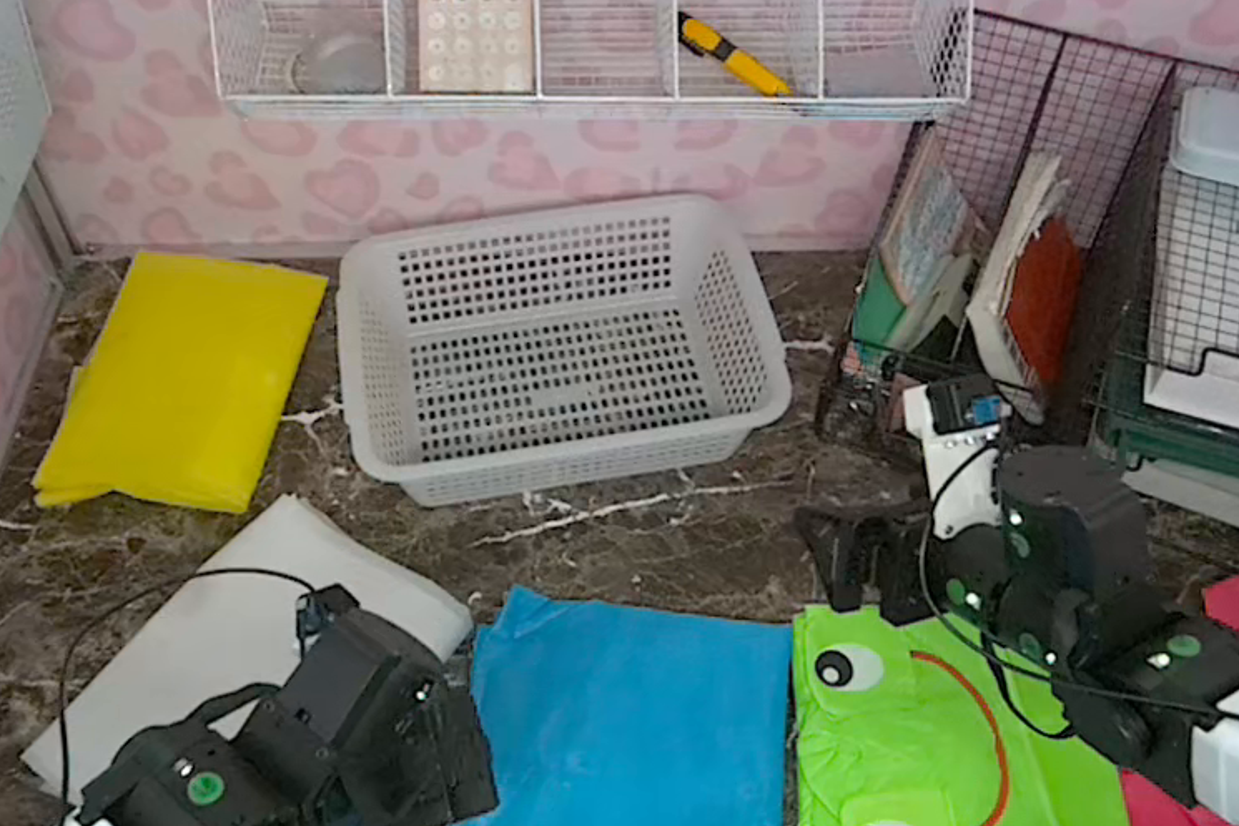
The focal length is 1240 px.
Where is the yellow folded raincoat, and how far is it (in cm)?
(183, 396), 111.8 cm
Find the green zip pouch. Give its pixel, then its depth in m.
(1123, 434), 0.959 m
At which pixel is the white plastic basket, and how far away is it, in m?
(513, 351), 1.147 m
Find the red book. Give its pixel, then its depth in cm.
(1025, 311), 108.2 cm
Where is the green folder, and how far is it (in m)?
(882, 313), 1.120 m
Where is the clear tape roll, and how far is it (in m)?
(333, 62), 0.940 m
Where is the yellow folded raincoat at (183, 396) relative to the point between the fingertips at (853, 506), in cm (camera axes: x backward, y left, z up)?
-28.2, 54.3, 6.3
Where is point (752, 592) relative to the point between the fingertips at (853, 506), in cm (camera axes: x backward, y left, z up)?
-15.8, 4.8, -8.9
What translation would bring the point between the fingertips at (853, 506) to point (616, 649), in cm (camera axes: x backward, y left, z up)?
-8.9, 15.8, -11.7
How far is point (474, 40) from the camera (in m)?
0.961
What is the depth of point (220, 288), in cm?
120.7
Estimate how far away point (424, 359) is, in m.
1.146
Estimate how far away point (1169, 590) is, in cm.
99.2
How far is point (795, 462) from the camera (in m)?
1.067
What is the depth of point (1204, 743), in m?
0.568
